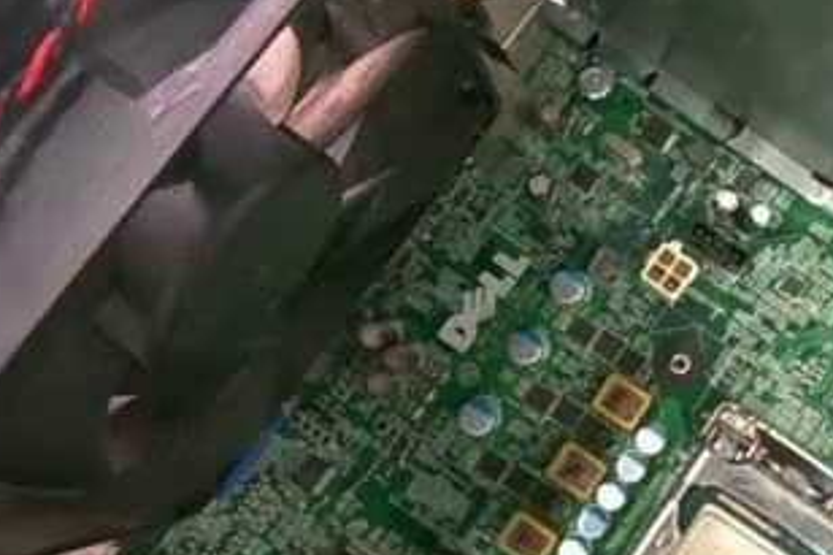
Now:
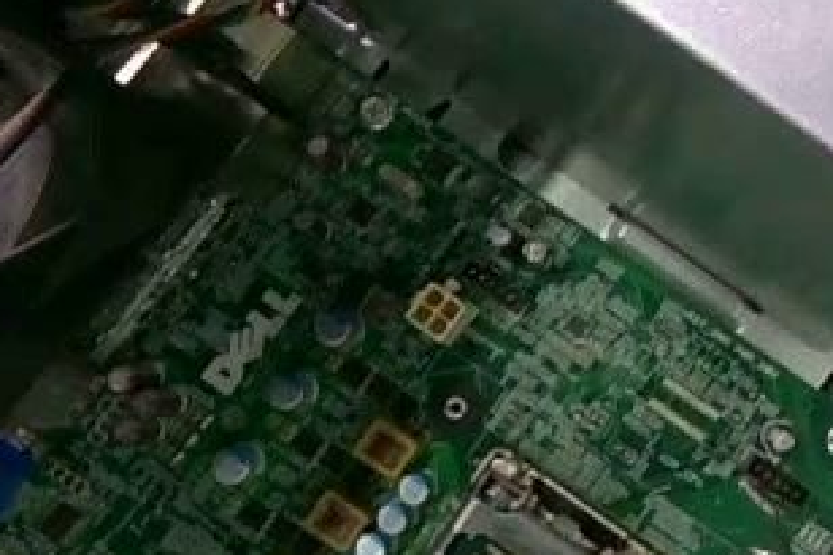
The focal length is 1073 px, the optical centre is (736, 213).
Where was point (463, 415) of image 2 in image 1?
[688, 371]
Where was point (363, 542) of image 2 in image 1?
[604, 491]
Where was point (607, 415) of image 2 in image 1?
[823, 371]
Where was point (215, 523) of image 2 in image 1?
[456, 474]
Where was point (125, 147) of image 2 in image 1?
[441, 105]
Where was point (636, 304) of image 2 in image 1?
out of view
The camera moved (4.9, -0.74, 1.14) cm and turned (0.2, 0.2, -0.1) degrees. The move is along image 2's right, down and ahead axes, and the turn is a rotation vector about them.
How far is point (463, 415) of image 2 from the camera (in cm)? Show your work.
Same point in image 1: (688, 371)
Lens distortion: small
Without the rotation = (688, 371) rotated by (-0.2, -0.2, 0.1) degrees = (684, 375)
Shift in x = 684 - 463 = 221 px
Pixels from centre = 684 - 736 = -52 px
Depth = (focal length * move right - pixels from centre * move ahead) / shift = (1073 * 4.9 - (-52) * 1.14) / 221 = (5257.7 - (-59.28)) / 221 = 5316.98 / 221 = 24.1 cm
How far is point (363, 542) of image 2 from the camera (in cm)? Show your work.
Same point in image 1: (604, 491)
Lens distortion: small
Without the rotation = (604, 491) rotated by (-0.2, -0.2, 0.1) degrees = (600, 495)
Shift in x = 600 - 363 = 237 px
Pixels from centre = 600 - 736 = -136 px
Depth = (focal length * move right - pixels from centre * move ahead) / shift = (1073 * 4.9 - (-136) * 1.14) / 237 = (5257.7 - (-155.04)) / 237 = 5412.74 / 237 = 22.8 cm
